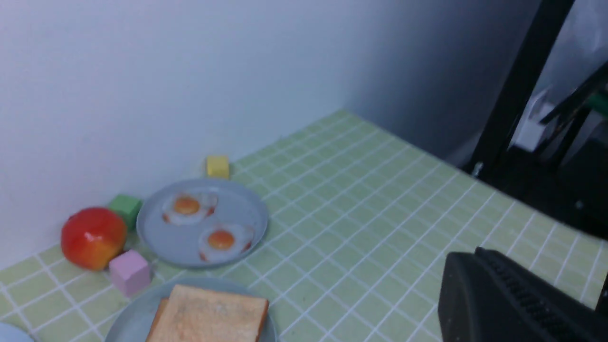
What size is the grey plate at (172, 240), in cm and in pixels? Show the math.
Physical size ≈ 19.0 cm
Edges: (136, 223), (267, 223)
Size in pixels = 267 − 136 = 131 px
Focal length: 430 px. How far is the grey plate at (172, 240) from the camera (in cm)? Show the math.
Depth = focal length × physical size ÷ size in pixels = 430 × 19.0 ÷ 131 = 62.4 cm
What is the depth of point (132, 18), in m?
0.523
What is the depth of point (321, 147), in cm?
91.1
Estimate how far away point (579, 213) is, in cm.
91.1
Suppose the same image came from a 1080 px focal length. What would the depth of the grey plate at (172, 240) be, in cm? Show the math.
Depth = focal length × physical size ÷ size in pixels = 1080 × 19.0 ÷ 131 = 156.6 cm
